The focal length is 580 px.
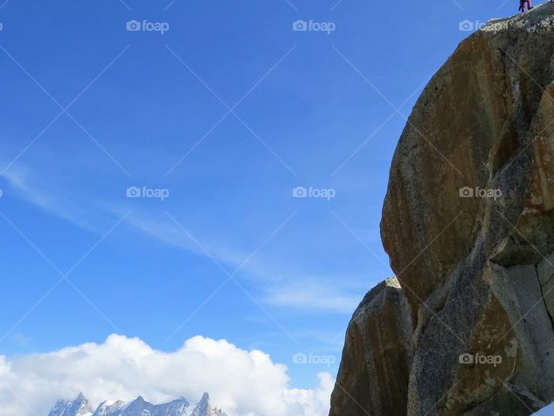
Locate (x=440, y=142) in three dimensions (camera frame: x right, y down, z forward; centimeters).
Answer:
(781, -309, 2744)

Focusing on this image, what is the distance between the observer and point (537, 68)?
24.2m

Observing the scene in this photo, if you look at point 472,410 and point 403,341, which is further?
point 403,341

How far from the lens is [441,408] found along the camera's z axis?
2377 cm

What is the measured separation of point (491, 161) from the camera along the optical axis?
2501 cm

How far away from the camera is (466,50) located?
2625cm

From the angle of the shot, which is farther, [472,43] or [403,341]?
[403,341]

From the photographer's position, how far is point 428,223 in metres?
28.5

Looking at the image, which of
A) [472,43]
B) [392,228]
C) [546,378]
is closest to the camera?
[546,378]

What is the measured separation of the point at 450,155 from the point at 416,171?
2320 mm

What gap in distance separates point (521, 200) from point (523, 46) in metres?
6.76

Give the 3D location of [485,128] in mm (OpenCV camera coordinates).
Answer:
(9288, -3516, 25597)

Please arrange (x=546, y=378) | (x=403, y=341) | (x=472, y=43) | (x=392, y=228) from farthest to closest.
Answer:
(x=403, y=341) → (x=392, y=228) → (x=472, y=43) → (x=546, y=378)

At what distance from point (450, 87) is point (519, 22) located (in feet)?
12.7

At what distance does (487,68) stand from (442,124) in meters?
3.18

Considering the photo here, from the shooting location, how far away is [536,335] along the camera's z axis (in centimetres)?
2199

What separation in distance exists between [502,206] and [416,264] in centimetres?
708

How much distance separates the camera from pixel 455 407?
23.1 meters

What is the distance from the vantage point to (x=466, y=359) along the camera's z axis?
2280 centimetres

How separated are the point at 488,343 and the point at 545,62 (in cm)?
1183

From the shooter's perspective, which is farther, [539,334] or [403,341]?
[403,341]

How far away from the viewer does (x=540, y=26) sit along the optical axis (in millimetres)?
24329

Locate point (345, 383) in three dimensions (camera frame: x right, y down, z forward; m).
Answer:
(5.04, 12.81, 41.18)
